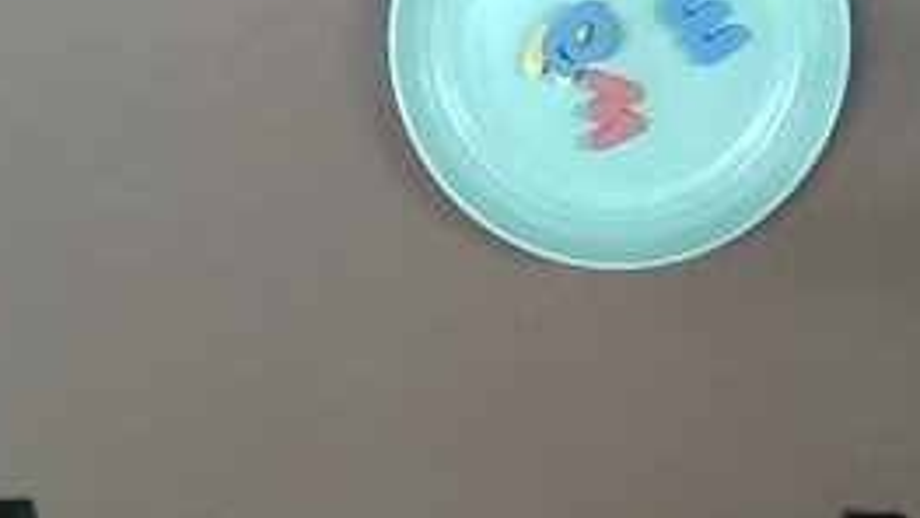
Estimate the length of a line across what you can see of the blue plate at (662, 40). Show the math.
Actual size: about 19.9 cm
Endpoints: (390, 40), (848, 40)
Size in the image = 848 - 390 = 458 px
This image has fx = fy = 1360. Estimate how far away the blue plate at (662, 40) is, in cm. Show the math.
Distance = focal length * actual size / size in the image = 1360 * 19.9 / 458 = 59.1 cm
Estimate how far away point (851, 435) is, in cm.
63.0
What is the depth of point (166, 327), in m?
0.633
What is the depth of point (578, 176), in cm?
61.2
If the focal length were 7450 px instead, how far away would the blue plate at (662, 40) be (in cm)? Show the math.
Distance = focal length * actual size / size in the image = 7450 * 19.9 / 458 = 323.7 cm
